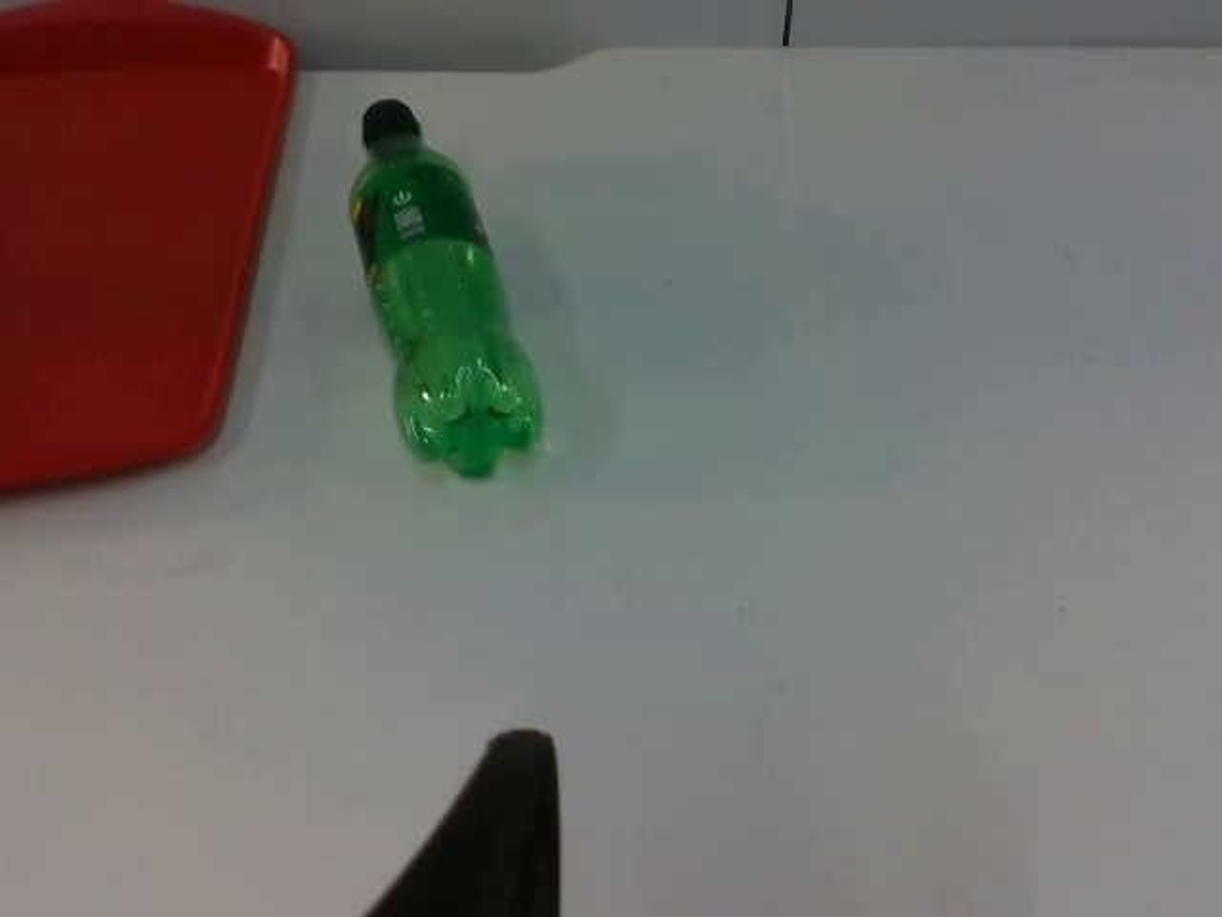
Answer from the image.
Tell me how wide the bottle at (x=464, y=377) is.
Close to 0.056 m.
